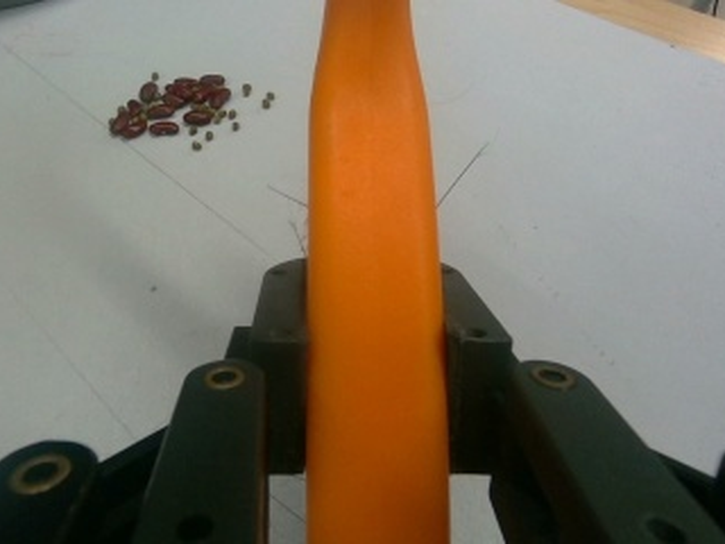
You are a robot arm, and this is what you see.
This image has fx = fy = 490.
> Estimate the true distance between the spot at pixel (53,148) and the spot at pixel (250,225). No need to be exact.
12 centimetres
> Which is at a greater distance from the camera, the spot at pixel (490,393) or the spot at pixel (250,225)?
The spot at pixel (250,225)
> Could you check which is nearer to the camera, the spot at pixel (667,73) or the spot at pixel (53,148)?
The spot at pixel (53,148)
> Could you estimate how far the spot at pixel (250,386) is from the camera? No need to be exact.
7 centimetres
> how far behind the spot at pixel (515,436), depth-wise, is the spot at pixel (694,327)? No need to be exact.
15 centimetres
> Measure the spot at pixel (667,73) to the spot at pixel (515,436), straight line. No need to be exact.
34 centimetres
